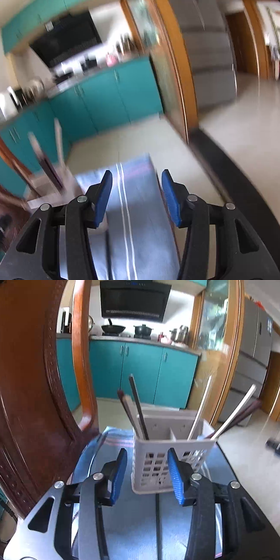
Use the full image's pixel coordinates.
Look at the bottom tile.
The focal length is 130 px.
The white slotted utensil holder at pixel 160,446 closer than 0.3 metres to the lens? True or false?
True
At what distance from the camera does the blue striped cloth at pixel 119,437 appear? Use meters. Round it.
~0.40 metres
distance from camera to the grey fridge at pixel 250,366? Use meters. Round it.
~1.12 metres
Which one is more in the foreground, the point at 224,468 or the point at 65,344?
The point at 224,468
